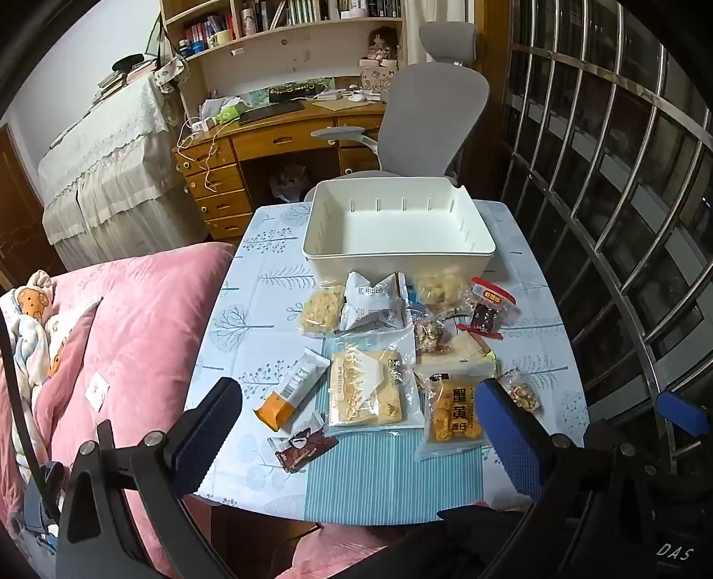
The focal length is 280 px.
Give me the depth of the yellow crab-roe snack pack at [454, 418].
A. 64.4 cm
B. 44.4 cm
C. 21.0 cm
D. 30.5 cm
D
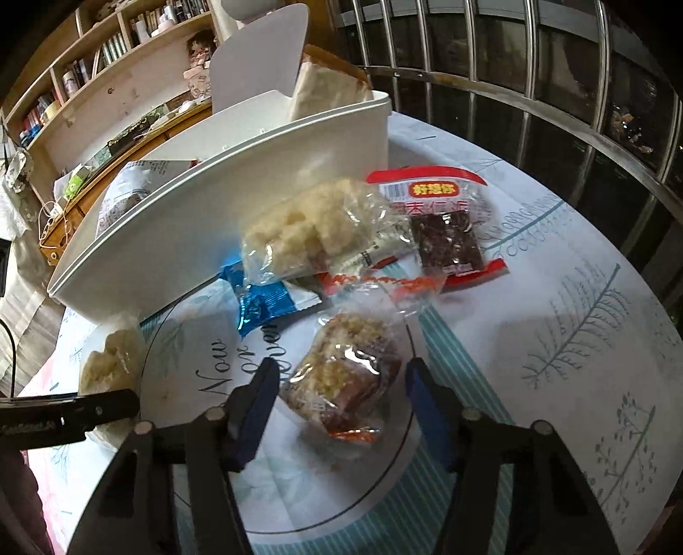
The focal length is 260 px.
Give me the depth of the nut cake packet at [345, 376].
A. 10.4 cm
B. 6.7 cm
A
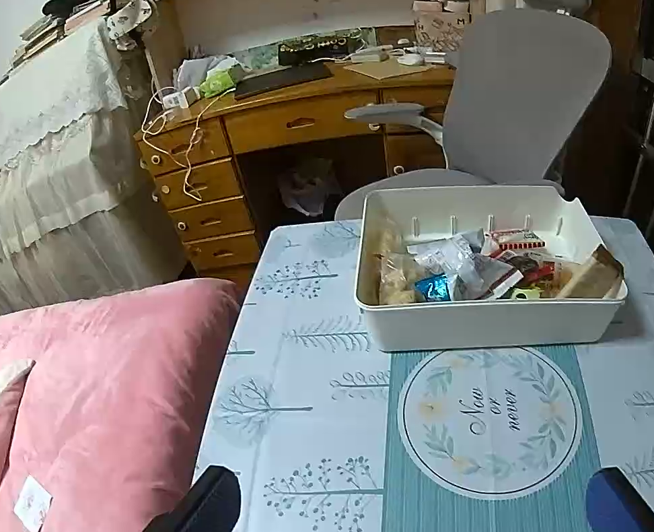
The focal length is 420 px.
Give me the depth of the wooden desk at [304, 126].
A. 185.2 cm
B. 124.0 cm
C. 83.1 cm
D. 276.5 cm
B
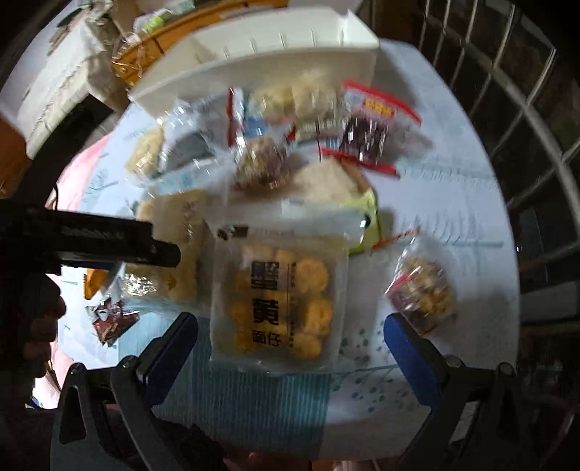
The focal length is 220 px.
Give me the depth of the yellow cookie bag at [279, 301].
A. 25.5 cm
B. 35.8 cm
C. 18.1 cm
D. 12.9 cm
D
